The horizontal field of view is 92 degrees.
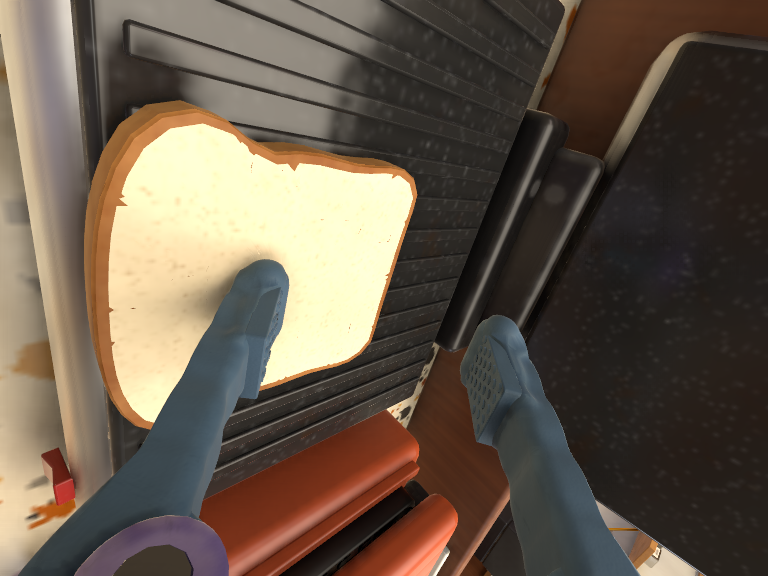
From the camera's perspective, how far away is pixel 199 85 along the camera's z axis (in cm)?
10.2

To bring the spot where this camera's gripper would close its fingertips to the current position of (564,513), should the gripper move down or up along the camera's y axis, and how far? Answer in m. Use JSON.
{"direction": "down", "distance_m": 0.032}

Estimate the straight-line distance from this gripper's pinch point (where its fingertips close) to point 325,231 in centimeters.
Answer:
4.0

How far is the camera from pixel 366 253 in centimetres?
15.7

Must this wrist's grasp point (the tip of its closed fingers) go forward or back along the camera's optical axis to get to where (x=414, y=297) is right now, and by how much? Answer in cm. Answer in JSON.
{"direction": "forward", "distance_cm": 9.7}

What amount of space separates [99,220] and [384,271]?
0.11 metres

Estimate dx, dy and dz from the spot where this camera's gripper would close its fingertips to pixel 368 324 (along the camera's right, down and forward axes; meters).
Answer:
(-0.006, 0.005, 0.049)

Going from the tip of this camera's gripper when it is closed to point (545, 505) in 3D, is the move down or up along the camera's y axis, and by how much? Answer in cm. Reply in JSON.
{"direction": "down", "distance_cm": 3.2}

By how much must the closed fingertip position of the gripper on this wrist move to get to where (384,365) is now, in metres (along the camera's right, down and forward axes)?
(0.002, 0.038, 0.108)

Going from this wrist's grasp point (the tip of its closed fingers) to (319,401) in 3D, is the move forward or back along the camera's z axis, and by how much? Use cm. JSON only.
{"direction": "forward", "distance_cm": 8.1}

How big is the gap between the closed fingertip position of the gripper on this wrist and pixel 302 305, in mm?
34

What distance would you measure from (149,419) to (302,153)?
0.339 ft

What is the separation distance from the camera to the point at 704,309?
0.20 m

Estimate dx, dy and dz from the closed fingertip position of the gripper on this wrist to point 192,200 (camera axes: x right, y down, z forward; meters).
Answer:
(-0.051, -0.037, -0.035)

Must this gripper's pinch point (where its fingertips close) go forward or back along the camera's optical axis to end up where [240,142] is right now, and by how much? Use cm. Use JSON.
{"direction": "back", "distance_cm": 3.4}

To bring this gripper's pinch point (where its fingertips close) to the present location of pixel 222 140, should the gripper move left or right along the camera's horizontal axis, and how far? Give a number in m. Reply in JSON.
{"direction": "left", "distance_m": 0.041}

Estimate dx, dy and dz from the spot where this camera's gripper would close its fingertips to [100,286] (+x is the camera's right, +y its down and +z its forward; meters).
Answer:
(-0.072, -0.014, -0.039)

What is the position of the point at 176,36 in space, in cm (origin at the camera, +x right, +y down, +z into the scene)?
(-5.2, -6.2, 9.2)

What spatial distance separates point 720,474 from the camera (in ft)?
0.71
